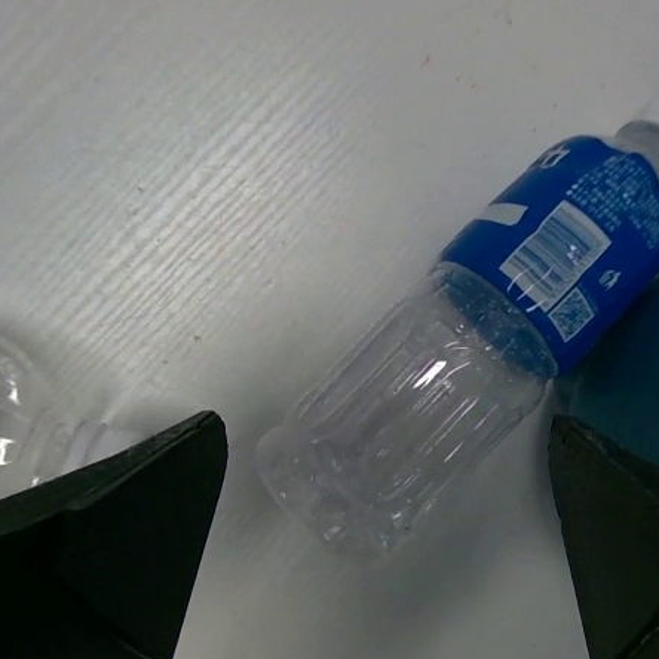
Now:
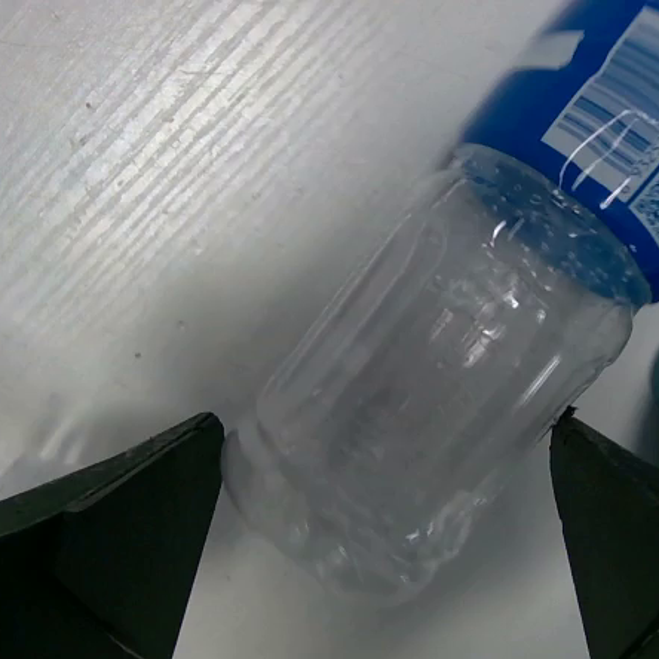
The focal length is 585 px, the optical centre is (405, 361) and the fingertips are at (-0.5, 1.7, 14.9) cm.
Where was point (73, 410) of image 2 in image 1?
[116, 403]
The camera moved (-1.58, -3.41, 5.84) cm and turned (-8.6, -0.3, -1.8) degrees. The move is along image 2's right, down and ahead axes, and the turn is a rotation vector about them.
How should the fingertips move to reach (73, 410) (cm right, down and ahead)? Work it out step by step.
Match in image 1: (116, 403)
Lens distortion: small
With the camera's turn undone = (116, 403) rotated by (8.6, 0.3, 1.8) degrees = (120, 306)
Parallax in y = 306 - 410 = -104 px
Pixels from centre = 306 - 361 = -55 px
Depth = (focal length * move down - pixels from centre * move ahead) / parallax = (585 * (-3.41) - (-55) * 5.84) / (-104) = (-1994.85 - (-321.2)) / (-104) = -1673.65 / (-104) = 16.1 cm
Right of the camera: about -9.3 cm
Down from the camera: about 1.4 cm
Offset = (right, down, depth) - fingertips = (-9.3, 1.4, 16.1) - (-0.5, 1.7, 14.9) = (-8.8, -0.3, 1.2) cm
Is that point where the fingertips would close? no
